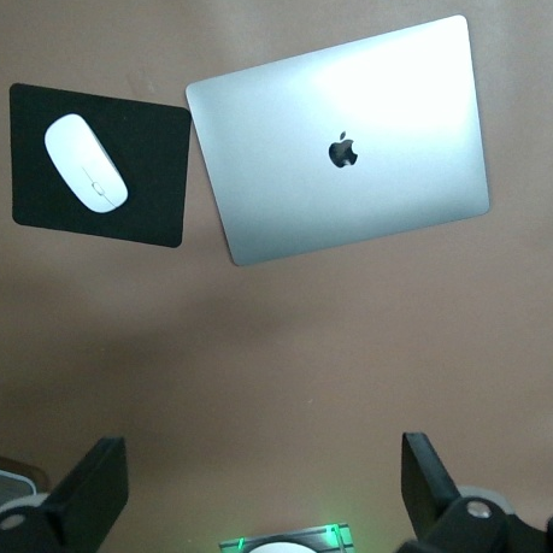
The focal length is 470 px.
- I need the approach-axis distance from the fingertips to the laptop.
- ~367 mm.
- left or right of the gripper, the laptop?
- Right.
